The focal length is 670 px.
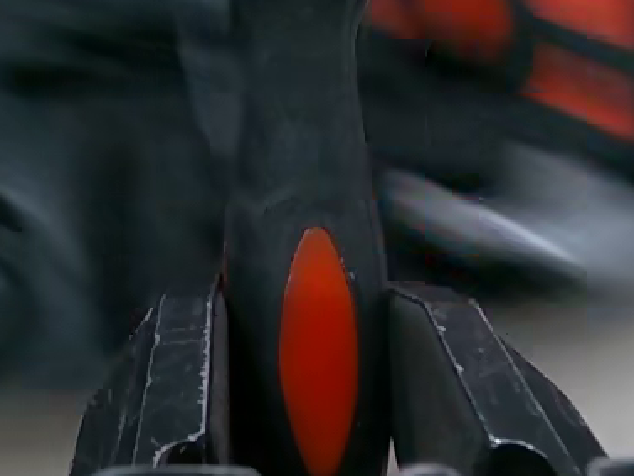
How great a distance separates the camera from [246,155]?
106 millimetres

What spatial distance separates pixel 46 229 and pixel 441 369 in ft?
0.434

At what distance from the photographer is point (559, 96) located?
219 millimetres

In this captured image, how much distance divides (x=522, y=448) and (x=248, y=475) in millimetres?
26

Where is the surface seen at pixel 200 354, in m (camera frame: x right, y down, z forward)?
(-0.013, 0.013, 0.072)

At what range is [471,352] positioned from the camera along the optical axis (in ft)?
0.243

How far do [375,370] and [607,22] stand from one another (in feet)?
0.635

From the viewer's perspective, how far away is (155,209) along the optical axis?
0.186 metres

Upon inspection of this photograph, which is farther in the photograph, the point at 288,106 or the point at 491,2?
the point at 491,2

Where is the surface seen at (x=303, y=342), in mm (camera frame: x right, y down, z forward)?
(-2, 14, 90)

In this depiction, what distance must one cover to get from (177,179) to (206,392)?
13.4cm

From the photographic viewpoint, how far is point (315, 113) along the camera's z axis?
0.351ft

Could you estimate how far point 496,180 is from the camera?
20.0 centimetres

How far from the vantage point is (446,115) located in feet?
0.686

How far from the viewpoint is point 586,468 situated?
66 mm

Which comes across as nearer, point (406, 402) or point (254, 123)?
point (406, 402)

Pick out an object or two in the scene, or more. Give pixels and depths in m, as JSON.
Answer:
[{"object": "black-and-orange screwdriver handle", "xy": [306, 298], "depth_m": 0.092}]

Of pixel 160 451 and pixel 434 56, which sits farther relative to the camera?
pixel 434 56
